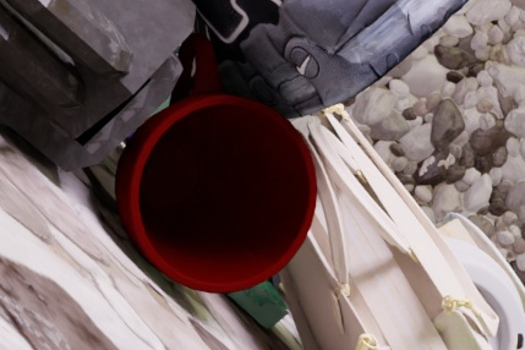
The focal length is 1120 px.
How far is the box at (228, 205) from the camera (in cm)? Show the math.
Endpoints: (215, 92), (215, 294)
True size: about 12.5 cm
Size in the image = 294 - 92 = 202 px
Depth = focal length * true size / size in the image = 1120 * 12.5 / 202 = 69.3 cm
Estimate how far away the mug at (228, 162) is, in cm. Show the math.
Endpoints: (147, 119), (289, 262)
True size: about 9.4 cm
Size in the image = sqrt((289 - 147)^2 + (262 - 119)^2) = 202 px
Depth = focal length * true size / size in the image = 1120 * 9.4 / 202 = 52.1 cm
